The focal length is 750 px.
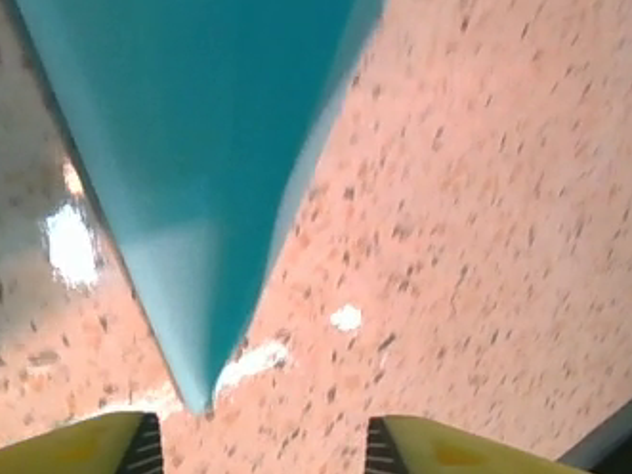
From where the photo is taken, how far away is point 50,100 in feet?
0.31

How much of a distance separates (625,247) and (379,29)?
0.505ft

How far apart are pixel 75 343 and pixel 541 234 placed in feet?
0.44

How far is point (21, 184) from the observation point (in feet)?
0.32

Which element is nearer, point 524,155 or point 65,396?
point 65,396

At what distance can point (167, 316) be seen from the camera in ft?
0.40

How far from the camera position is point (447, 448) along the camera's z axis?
8.2cm

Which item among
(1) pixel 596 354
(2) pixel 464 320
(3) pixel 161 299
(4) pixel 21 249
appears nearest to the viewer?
(4) pixel 21 249

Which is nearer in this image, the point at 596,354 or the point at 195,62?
the point at 195,62

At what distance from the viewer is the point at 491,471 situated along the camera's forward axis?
0.08 m

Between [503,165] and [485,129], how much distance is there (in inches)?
0.57

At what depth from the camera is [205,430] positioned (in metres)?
0.14

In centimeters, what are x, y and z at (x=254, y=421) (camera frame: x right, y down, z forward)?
(-1.3, 3.7, 15.2)

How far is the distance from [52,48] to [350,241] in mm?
75

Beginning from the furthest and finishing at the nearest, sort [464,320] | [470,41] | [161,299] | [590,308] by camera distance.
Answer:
1. [590,308]
2. [464,320]
3. [470,41]
4. [161,299]

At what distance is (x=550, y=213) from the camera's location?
0.20 meters

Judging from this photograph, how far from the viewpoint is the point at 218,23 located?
4.21 inches

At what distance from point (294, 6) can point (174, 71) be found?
0.02 m

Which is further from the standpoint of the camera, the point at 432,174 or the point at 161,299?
the point at 432,174

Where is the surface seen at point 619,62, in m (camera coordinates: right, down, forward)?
(0.079, -0.046, 0.197)

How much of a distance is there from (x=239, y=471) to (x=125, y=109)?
0.09 meters

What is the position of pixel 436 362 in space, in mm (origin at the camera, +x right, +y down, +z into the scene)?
(30, 31, 194)

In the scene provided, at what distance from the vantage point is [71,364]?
0.375ft
